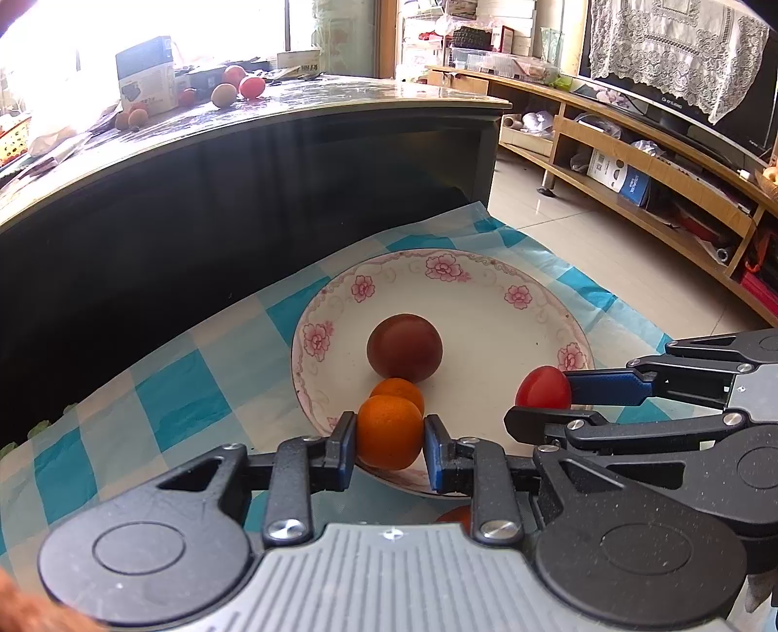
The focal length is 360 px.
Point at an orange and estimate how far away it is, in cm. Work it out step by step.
Pixel: (390, 426)
Edge pixels: (389, 395), (389, 469)
Span in the image = 469 - 395 = 74 px
Actual span: about 3.0 cm
Depth = focal length * actual span / span in the image = 360 * 3.0 / 74 = 14.6 cm
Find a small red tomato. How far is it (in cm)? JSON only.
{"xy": [547, 387], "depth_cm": 16.3}
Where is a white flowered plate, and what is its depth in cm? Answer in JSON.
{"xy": [501, 325], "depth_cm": 24.6}
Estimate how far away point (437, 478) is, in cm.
10.3
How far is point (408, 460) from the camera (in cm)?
13.8
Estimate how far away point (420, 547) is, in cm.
5.4
